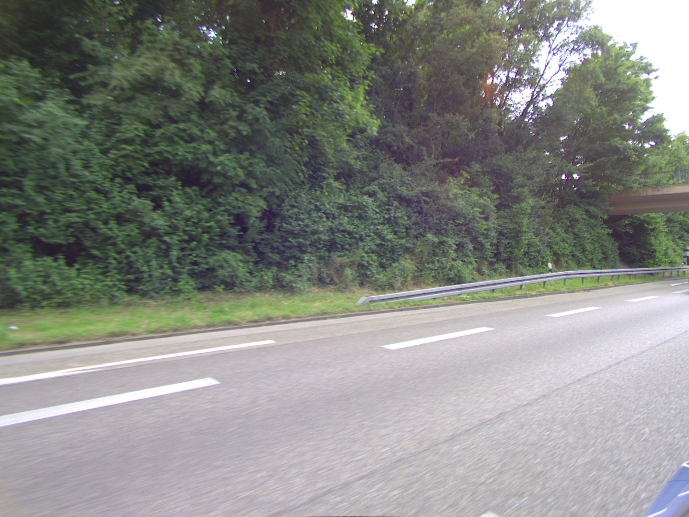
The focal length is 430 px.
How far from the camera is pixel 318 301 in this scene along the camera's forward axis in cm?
1114

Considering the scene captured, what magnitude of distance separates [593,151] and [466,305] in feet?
72.8

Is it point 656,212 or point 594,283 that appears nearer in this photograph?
point 594,283

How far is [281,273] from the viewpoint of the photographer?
1238cm

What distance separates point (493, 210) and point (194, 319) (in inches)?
686

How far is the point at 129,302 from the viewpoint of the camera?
30.9ft

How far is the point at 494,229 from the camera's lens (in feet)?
66.1

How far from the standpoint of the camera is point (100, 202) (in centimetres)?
954

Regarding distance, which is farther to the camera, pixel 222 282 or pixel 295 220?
pixel 295 220

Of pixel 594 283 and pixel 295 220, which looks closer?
pixel 295 220

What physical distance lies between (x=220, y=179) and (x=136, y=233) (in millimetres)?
2392

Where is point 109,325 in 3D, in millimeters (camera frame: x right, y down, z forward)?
(-4063, 1121, 7506)

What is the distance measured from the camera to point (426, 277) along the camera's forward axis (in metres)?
16.3

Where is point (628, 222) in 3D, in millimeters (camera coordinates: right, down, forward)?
(24853, -3047, 36910)

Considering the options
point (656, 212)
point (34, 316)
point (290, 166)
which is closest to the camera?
point (34, 316)

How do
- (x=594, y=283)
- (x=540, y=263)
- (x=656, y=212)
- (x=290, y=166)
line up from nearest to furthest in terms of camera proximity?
1. (x=290, y=166)
2. (x=594, y=283)
3. (x=540, y=263)
4. (x=656, y=212)

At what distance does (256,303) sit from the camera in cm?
1023

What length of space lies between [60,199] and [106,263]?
1563 millimetres

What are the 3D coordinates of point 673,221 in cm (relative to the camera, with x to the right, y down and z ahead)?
(3516, -379, 4496)

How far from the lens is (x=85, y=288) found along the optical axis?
30.9ft

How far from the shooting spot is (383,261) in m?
15.3

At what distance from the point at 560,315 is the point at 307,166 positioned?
9.41 m

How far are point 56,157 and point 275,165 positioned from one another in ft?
17.7
